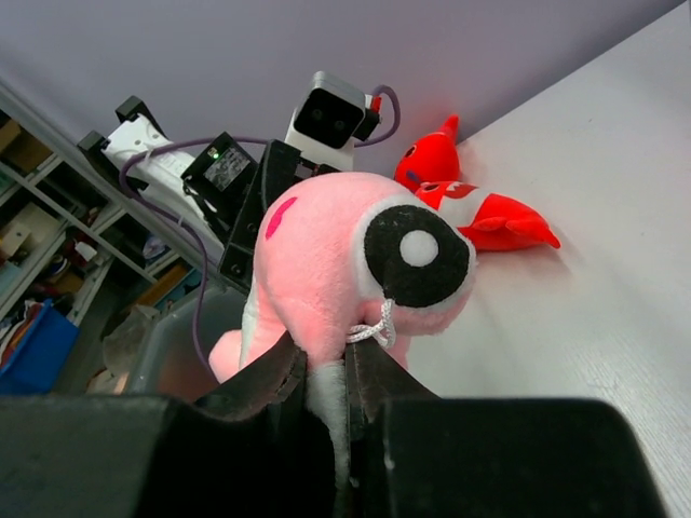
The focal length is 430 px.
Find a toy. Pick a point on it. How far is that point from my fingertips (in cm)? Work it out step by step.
Where the fingertips would meet: pixel (332, 317), depth ≈ 14.9 cm
Toy: pixel (498, 223), depth ≈ 50.7 cm
Forward = object depth − fingertip depth = 50.7 − 14.9 = 35.8 cm
Right of the fingertips ≈ 18.4 cm
Down from the fingertips ≈ -6.5 cm
Total distance = √(forward² + right² + down²) = √(35.8² + 18.4² + (-6.5)²) = 40.8 cm
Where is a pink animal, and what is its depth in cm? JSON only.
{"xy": [358, 261], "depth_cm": 12.3}
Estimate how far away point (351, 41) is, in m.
0.701
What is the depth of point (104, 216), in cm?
250.5
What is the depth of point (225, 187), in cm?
35.5
